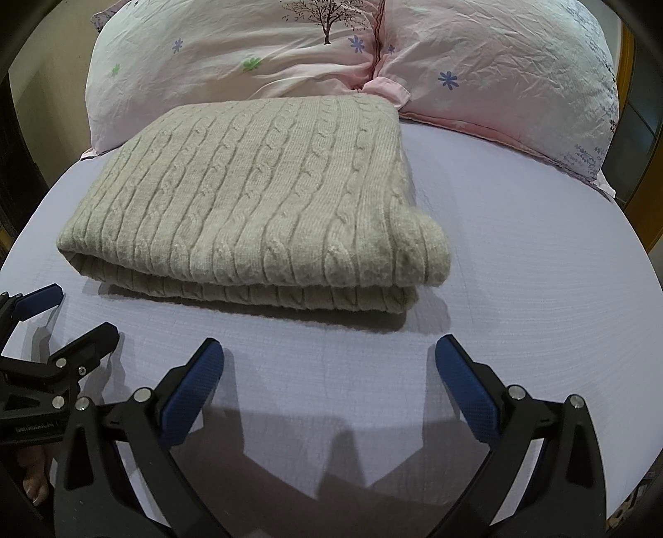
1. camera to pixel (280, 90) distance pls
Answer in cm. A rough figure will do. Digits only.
24
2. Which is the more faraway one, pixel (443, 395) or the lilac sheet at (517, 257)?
lilac sheet at (517, 257)
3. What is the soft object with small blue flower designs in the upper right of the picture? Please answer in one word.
Pillow
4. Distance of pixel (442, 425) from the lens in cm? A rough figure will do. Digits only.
9
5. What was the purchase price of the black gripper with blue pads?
The price of the gripper cannot be determined from the photo.
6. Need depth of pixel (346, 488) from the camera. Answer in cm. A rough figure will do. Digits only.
8
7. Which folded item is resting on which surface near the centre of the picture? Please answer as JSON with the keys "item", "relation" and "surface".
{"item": "folded beige cable-knit fabric", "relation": "on", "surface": "pale lilac sheet"}
